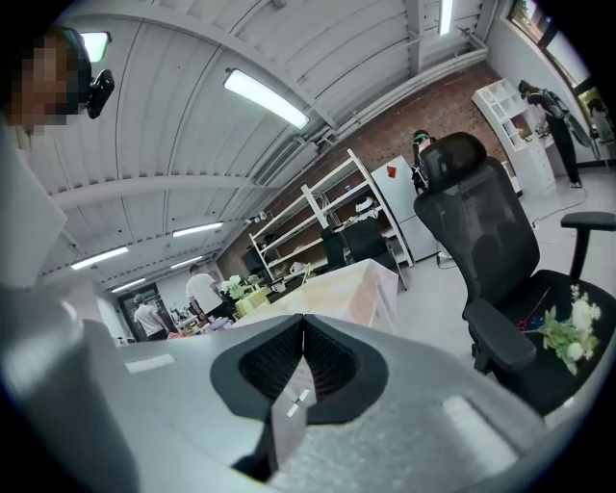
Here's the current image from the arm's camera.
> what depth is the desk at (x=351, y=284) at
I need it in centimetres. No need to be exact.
60
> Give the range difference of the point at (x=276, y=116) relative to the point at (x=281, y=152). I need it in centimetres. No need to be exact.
-60
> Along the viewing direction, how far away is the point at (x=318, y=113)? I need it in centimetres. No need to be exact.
175
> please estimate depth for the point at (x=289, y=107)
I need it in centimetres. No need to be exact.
130
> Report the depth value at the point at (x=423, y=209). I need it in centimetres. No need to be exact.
49
